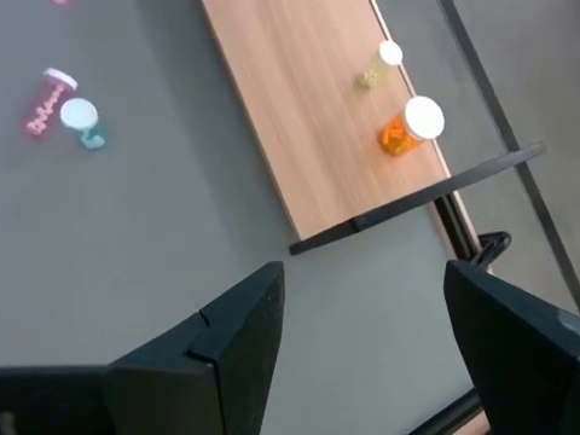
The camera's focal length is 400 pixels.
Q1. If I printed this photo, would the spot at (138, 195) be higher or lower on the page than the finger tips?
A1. higher

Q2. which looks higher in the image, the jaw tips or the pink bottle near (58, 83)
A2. the pink bottle near (58, 83)

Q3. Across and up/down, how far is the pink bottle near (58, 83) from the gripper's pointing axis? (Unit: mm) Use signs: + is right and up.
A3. -276, 43

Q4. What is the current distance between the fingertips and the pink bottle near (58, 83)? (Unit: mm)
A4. 407

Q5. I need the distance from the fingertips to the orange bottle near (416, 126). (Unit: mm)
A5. 300

